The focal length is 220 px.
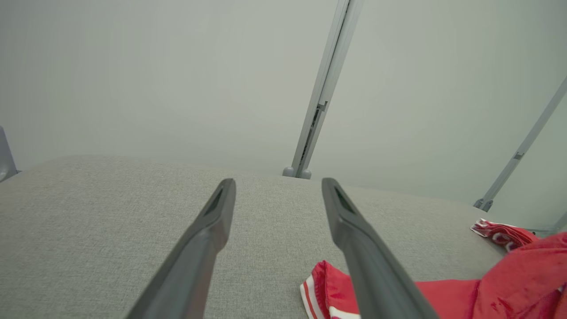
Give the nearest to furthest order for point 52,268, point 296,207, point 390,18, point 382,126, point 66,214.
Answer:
point 52,268 < point 66,214 < point 296,207 < point 390,18 < point 382,126

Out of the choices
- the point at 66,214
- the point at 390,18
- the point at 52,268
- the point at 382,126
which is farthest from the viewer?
the point at 382,126

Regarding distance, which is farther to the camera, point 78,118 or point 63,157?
point 78,118

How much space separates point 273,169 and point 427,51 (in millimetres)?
676

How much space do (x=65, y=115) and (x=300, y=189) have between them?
786mm

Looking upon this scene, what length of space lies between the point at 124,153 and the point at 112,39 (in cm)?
35.7

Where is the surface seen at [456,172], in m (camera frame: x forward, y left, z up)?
(0.983, -0.781, -0.021)

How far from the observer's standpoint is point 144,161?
418mm

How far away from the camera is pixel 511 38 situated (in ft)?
2.439

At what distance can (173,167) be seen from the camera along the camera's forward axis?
1.349 feet

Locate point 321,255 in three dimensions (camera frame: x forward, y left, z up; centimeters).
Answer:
(27.9, -4.7, -11.3)

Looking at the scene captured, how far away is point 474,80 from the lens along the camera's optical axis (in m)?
0.796

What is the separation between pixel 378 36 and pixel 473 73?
1.383 ft

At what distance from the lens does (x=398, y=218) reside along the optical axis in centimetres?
41.5

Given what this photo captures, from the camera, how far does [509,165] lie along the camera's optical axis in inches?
39.62

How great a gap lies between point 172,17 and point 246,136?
398 millimetres

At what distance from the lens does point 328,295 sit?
193mm

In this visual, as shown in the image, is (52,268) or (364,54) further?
(364,54)

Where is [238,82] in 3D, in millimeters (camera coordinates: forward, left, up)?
(687, 149, 271)

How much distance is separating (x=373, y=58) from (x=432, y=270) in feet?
2.149

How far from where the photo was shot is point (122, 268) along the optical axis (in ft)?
0.673

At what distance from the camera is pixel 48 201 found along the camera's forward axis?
0.864ft
